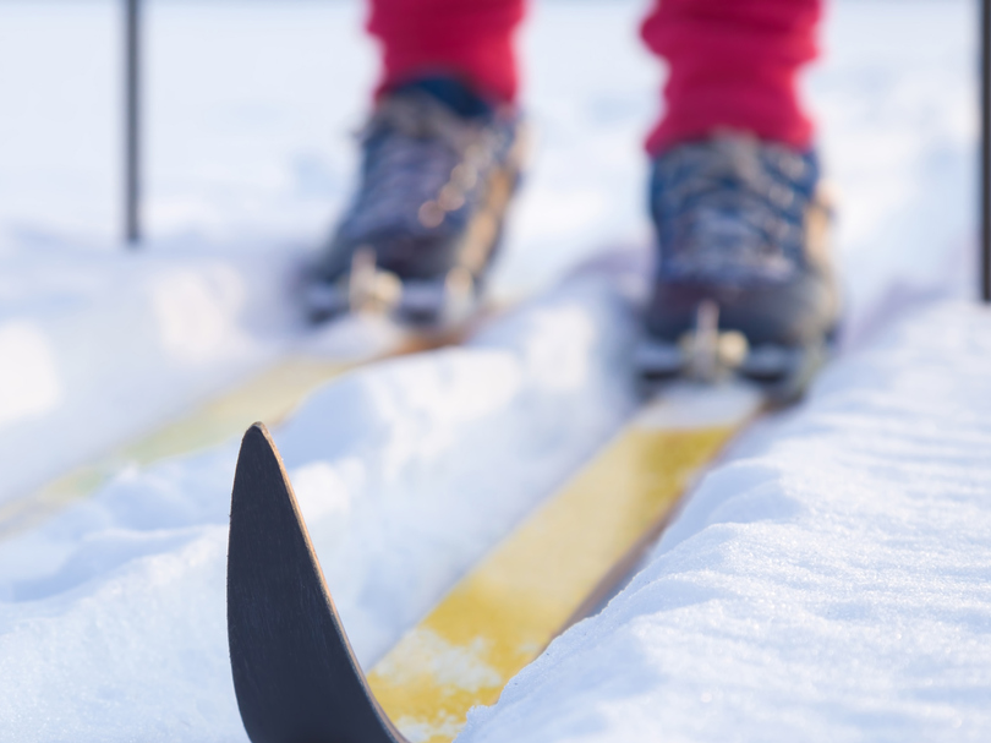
Along the camera's viewing axis, the blue ski boot near x=740, y=265 is 1004 millimeters out.
The Euclidean distance from the ski tip near x=295, y=635 to the blue ski boot near x=740, y=265 measures 552 millimeters.
As the crow flies, point x=26, y=733 to point x=115, y=334 is 490 millimeters.
The 3D distance between point x=493, y=67 and point x=806, y=307 comes to 317 millimeters.
Depth-wise, of point x=26, y=733 and point x=806, y=307, the nearer is point x=26, y=733.
The picture puts the ski tip near x=295, y=635 at a depth of 552 millimeters.
Between point x=115, y=334 and point x=493, y=67, the one lying at greater depth is point x=493, y=67.
